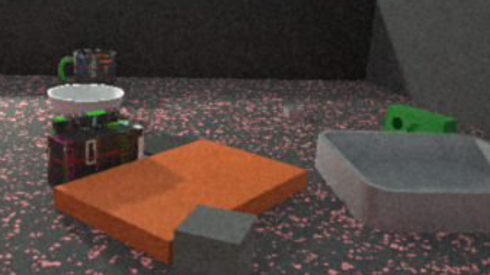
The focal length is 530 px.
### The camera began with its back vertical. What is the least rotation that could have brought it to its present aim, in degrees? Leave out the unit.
17

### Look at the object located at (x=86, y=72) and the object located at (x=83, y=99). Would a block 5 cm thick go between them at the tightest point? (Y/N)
Y

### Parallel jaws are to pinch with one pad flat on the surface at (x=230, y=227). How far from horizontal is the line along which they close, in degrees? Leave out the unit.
90

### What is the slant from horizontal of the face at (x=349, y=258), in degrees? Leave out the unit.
0

